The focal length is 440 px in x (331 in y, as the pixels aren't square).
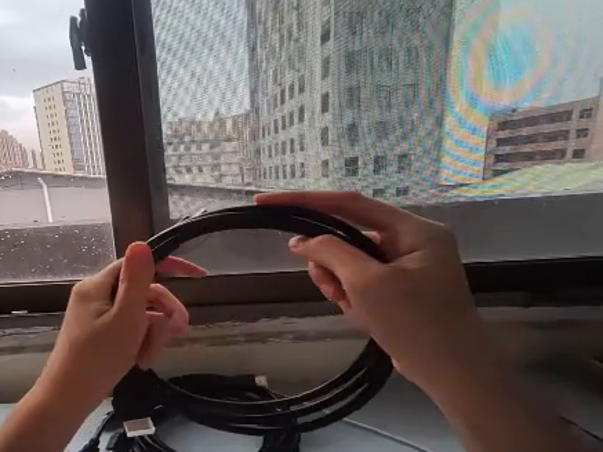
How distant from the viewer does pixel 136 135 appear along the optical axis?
487 millimetres

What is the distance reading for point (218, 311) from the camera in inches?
23.12

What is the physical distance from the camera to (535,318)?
0.642m

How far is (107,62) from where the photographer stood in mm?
463

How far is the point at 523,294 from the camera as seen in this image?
26.80 inches

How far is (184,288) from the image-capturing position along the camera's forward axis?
1.929ft

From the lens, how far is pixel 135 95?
48.5cm

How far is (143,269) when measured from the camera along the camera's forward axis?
0.214 metres

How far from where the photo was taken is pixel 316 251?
19.9 centimetres
